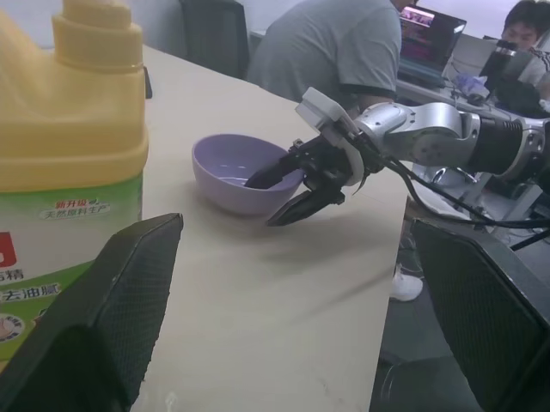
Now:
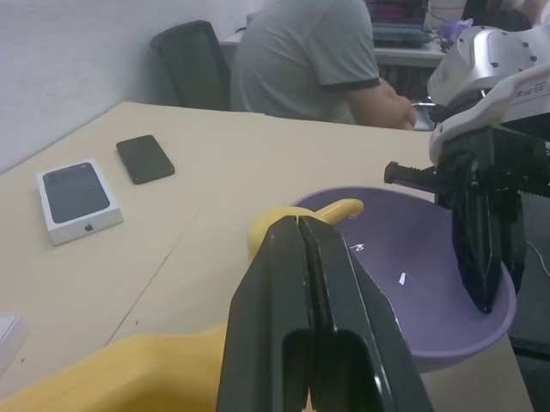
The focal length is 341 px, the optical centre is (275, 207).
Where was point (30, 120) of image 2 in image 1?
[40, 16]
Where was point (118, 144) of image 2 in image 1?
hidden
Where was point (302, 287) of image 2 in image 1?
on the gripper
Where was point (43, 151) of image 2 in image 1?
[43, 49]
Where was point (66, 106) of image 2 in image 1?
hidden
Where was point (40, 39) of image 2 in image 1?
out of view
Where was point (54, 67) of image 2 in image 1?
out of view
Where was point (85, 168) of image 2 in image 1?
hidden
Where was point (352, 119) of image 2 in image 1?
hidden
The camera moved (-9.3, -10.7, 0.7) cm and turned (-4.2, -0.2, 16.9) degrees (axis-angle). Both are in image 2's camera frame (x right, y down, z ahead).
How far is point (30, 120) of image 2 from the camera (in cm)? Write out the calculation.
Match in image 1: (40, 16)
Lens distortion: small
Corrected for the turn = (40, 16) rotated by (4.2, 0.2, -16.9) degrees = (-18, 63)
Disparity in y = 63 - 120 = -57 px
Pixels from centre = 63 - 207 = -144 px
Depth = (focal length × move down - pixels from centre × move ahead) / disparity = (341 × (-10.7) - (-144) × 0.7) / (-57) = (-3648.7 - (-100.8)) / (-57) = -3547.9 / (-57) = 62.2 cm
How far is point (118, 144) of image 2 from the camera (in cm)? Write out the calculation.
Match in image 1: hidden, so can't triangulate
Estimated depth ≈ 60.3 cm
